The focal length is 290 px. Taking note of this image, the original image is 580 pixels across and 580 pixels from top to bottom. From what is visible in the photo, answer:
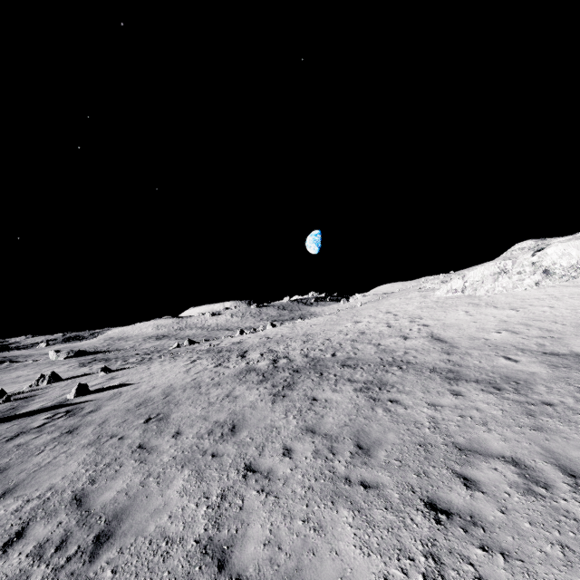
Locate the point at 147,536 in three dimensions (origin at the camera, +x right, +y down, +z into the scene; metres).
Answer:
(-2.72, 4.71, 5.53)

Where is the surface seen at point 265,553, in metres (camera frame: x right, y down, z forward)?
(-0.40, 4.42, 4.87)

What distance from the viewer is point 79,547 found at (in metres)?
5.45

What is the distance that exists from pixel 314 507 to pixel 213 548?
1928 millimetres

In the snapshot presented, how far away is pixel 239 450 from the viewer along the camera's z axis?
313 inches

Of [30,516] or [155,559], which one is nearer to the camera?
[155,559]

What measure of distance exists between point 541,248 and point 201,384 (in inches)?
941

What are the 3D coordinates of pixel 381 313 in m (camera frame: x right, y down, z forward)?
(8.92, 2.26, 28.41)

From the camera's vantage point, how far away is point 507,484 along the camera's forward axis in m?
5.64

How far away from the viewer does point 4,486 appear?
7.80m

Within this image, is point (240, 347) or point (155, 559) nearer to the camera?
point (155, 559)

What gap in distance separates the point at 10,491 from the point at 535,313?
74.0ft

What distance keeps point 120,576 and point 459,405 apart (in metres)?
8.89

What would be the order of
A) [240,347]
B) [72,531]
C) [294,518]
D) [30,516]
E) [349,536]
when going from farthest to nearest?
1. [240,347]
2. [30,516]
3. [72,531]
4. [294,518]
5. [349,536]

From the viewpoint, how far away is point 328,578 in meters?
4.35

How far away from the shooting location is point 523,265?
1995 cm

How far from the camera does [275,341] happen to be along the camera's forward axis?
28.1m

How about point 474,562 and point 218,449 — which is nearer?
point 474,562

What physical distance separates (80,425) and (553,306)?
23.6m

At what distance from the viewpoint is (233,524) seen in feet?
18.2

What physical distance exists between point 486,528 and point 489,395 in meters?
5.12

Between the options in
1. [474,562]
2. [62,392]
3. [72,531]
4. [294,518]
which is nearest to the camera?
[474,562]

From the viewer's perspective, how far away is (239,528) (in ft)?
17.8
